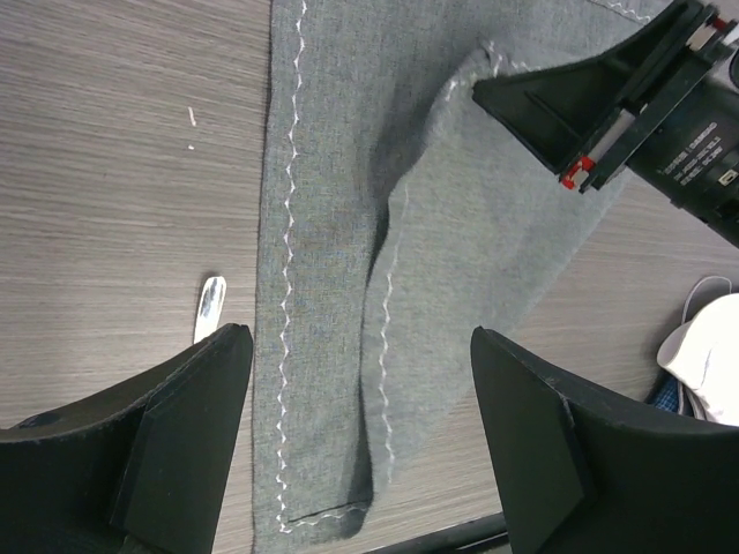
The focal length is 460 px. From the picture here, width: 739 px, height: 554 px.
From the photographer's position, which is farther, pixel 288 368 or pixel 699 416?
pixel 699 416

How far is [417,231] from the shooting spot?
35.9 cm

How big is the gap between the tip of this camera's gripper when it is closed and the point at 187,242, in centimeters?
17.4

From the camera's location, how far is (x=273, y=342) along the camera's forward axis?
317 millimetres

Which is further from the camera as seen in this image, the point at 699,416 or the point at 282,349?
the point at 699,416

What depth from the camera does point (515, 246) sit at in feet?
1.360

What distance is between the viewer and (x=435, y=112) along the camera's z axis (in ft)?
1.141

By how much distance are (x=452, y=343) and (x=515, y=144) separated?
0.181m

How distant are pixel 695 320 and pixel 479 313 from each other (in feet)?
1.109

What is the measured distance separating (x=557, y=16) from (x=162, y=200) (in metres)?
0.358

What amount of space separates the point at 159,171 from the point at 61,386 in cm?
13.6

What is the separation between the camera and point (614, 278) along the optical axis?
1.631 ft

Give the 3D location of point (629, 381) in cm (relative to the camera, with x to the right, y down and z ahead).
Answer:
(31.7, 12.4, 54.9)

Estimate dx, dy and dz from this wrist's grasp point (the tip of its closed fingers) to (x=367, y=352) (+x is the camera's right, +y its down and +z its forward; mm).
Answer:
(1, 39, 207)

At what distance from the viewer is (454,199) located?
1.217ft

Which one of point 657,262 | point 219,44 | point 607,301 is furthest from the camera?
point 657,262

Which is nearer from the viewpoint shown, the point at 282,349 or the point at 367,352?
the point at 282,349

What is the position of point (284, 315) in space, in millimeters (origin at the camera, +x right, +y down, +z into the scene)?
(-60, 25, 317)

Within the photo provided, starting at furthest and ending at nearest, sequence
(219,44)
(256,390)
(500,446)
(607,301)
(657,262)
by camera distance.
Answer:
(657,262) → (607,301) → (256,390) → (219,44) → (500,446)

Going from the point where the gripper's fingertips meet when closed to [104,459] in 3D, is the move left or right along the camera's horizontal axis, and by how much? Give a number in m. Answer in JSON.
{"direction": "left", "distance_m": 0.035}

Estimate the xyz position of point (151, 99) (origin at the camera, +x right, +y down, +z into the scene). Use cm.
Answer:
(-12.4, -10.2, 25.5)

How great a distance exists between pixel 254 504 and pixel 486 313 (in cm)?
24.7

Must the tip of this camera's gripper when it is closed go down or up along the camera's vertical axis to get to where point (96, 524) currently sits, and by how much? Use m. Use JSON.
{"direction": "down", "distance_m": 0.018}

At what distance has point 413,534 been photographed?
1.369 ft

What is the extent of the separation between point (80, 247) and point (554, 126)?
28.4 centimetres

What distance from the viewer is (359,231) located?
33.4 cm

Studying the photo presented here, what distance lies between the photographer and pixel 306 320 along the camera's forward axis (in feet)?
1.071
